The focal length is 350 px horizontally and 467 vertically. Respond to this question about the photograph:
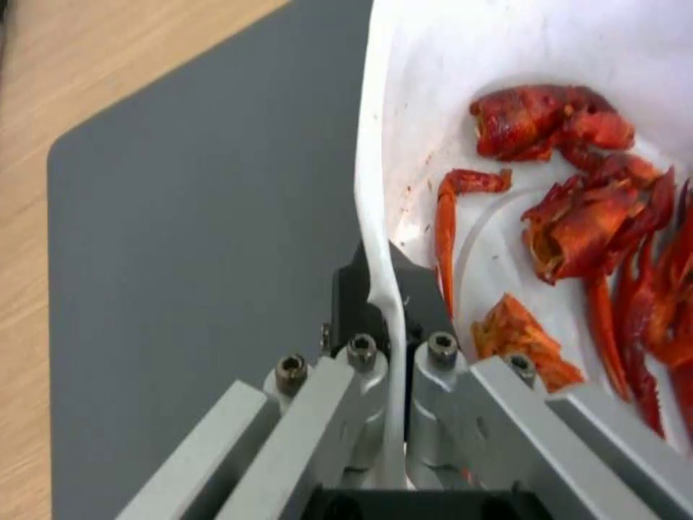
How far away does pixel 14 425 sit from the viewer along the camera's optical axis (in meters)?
0.223

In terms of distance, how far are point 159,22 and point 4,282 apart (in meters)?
0.198

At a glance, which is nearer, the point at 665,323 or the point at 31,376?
the point at 665,323

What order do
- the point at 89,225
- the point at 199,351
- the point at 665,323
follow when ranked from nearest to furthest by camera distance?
the point at 665,323 < the point at 199,351 < the point at 89,225

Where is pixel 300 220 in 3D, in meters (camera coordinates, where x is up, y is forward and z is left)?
(0.019, 0.222, 0.029)

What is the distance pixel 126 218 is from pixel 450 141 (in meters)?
0.224

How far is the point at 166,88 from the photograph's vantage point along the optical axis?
0.911 feet

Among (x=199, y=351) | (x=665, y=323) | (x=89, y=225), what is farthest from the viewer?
(x=89, y=225)

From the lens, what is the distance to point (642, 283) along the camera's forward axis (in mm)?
170

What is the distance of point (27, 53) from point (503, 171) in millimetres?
427

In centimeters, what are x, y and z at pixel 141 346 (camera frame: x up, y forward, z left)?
(-4.2, 22.3, 13.1)

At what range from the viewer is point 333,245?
8.38 inches

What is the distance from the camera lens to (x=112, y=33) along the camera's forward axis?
314 mm

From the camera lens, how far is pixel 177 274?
230 mm

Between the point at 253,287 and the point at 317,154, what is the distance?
0.251ft

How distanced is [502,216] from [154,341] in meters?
0.219

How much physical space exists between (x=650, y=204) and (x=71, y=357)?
0.348m

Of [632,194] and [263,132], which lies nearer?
[632,194]

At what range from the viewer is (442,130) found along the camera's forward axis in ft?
0.629

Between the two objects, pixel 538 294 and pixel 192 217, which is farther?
pixel 192 217

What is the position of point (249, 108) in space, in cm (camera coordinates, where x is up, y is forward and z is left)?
(8.2, 25.3, 7.0)

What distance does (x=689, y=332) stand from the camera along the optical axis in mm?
161

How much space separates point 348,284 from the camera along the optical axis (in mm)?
122
